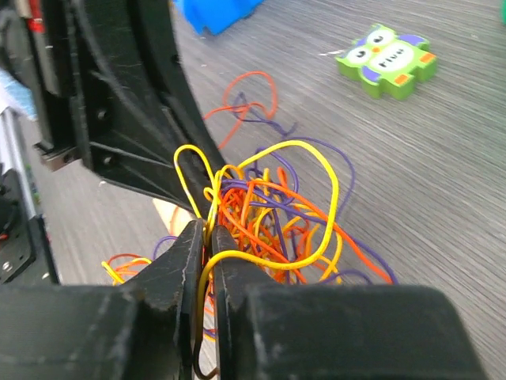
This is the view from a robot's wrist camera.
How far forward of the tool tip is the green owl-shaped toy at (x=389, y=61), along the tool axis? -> 0.177 metres in the pointing direction.
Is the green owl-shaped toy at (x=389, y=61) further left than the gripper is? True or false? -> false
